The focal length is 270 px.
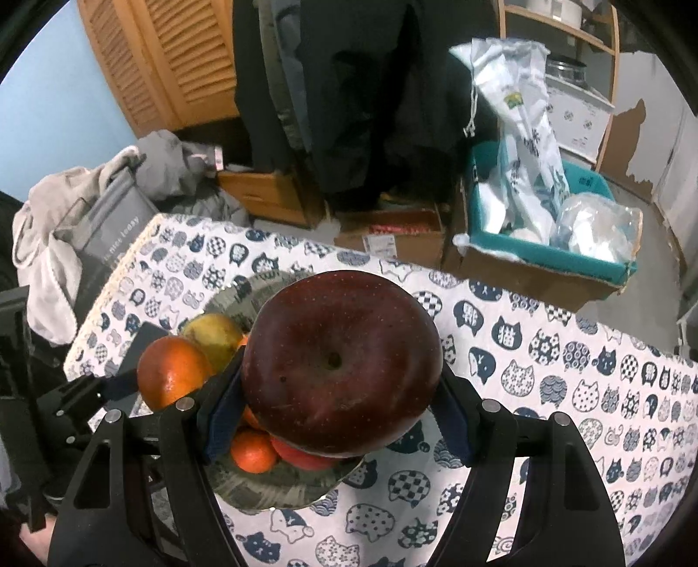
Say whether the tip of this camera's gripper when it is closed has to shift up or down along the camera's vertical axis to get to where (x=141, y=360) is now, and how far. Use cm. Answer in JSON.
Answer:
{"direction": "down", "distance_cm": 2.0}

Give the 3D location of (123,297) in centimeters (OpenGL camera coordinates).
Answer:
(-38.9, -2.7, -37.5)

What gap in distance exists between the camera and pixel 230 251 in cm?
36.8

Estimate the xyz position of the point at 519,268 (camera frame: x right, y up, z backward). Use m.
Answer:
(0.294, 0.022, -0.364)

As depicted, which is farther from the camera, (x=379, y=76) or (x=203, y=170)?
(x=203, y=170)

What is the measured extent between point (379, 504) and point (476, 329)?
0.19 metres

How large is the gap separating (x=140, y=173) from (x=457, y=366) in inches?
33.24

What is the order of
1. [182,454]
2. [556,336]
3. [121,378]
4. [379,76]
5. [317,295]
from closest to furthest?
[182,454], [317,295], [121,378], [556,336], [379,76]

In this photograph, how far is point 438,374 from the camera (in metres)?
0.08

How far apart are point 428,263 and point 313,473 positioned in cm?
55.8

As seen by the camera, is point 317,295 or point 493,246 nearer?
point 317,295

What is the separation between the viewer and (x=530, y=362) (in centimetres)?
22.0

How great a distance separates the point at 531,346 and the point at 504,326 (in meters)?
0.04

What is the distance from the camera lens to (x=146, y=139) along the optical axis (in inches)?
23.27

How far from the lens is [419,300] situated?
272 millimetres

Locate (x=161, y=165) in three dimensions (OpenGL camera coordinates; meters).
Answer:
(-0.503, 0.332, -0.595)

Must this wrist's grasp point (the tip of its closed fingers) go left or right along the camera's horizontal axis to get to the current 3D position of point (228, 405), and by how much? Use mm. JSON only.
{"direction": "left", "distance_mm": 37}

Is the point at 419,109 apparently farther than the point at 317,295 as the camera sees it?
Yes

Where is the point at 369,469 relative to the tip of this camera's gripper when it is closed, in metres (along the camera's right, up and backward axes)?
(0.027, -0.125, -0.061)

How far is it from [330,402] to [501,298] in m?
0.26

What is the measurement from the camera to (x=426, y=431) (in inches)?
7.84

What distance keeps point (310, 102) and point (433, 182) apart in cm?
30.6

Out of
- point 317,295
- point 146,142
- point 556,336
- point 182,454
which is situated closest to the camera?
point 182,454

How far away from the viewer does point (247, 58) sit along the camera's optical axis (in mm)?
360

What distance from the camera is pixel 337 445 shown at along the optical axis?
6.8 centimetres

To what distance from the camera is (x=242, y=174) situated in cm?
77.6

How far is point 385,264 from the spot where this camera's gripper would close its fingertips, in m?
0.19
